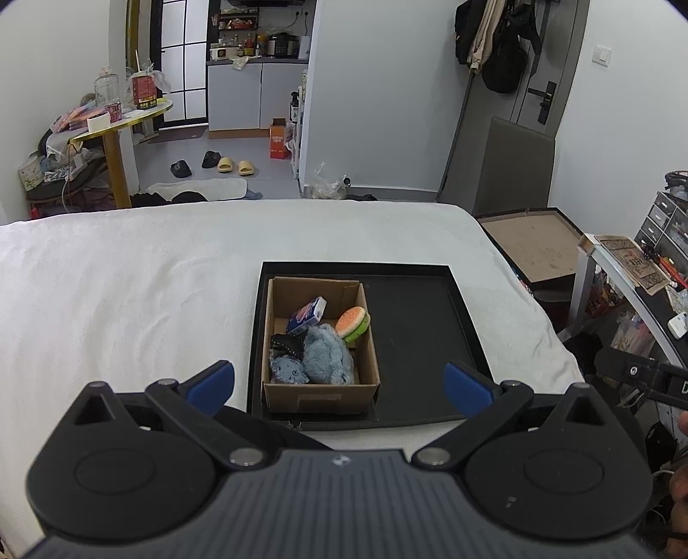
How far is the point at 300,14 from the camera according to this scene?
210.9cm

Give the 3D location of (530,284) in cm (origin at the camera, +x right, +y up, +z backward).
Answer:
(48.7, 0.7, -71.7)

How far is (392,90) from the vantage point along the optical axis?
1477 mm

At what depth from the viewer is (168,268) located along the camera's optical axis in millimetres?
634

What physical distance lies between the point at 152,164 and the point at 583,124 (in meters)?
2.680

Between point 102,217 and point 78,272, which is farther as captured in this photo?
point 102,217

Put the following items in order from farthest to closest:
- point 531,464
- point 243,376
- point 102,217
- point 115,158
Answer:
point 115,158 > point 102,217 > point 243,376 > point 531,464

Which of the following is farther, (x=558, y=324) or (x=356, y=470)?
(x=558, y=324)

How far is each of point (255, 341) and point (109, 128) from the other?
0.870m

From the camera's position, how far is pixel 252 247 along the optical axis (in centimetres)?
71.5

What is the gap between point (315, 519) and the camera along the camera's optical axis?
0.142ft

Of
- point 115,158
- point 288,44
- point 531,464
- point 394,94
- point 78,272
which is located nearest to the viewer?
point 531,464

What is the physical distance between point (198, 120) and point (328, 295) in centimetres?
305.1

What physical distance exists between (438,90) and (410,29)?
1.273 ft

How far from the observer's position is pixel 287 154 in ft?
7.096

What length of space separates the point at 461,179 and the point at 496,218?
2.873 ft

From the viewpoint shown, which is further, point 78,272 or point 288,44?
point 288,44

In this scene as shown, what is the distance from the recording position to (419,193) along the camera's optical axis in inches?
76.29

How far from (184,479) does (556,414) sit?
8.9 centimetres

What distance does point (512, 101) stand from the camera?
1.169 meters

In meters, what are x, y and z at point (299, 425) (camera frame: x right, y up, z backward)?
(-0.055, -0.189, -0.408)

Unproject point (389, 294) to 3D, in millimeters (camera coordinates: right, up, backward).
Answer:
(99, -13, -638)

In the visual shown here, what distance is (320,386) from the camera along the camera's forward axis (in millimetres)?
372
